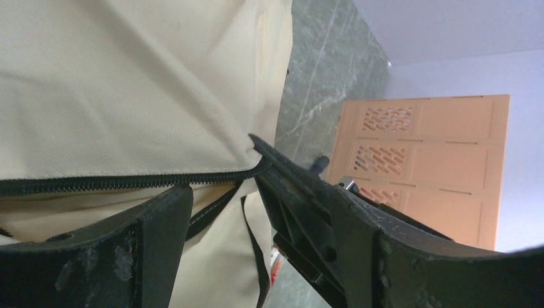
(1) Distance of the black strap at (267, 285) from the lens (mm)? Say it as you would aloud.
Solution: two hundred eighty-four millimetres
(2) Need the left-right offset of the black strap at (267, 285) wrt the fingertips. Give it in mm. Say it as you would aloud.
Solution: two millimetres right
